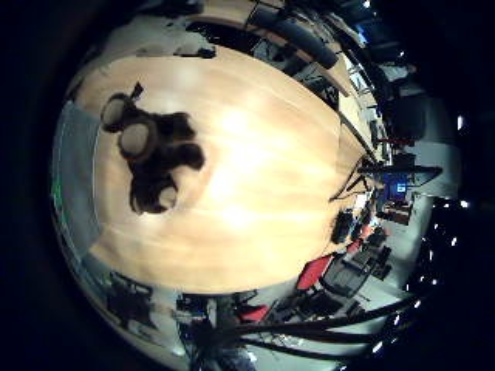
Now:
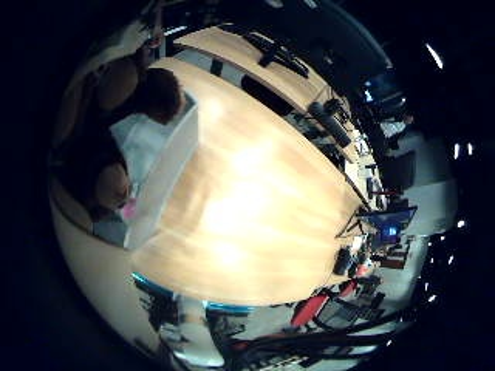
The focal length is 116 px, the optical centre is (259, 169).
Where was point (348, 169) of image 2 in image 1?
[344, 105]
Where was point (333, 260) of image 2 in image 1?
[330, 227]
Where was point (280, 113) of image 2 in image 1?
[241, 50]
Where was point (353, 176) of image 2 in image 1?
[352, 117]
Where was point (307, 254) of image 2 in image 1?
[282, 233]
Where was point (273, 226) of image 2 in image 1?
[207, 205]
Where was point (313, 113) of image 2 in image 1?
[256, 20]
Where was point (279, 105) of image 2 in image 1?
[235, 41]
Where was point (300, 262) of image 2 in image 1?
[274, 244]
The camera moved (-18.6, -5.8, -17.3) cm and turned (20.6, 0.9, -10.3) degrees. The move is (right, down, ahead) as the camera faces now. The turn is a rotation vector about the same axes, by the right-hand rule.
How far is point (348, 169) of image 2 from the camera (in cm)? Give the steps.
In image 1: (344, 105)
Lens distortion: too large to triangulate
Estimated depth: about 75.2 cm
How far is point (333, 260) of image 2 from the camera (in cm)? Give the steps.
In image 1: (330, 227)
Lens distortion: too large to triangulate
Estimated depth: about 54.6 cm
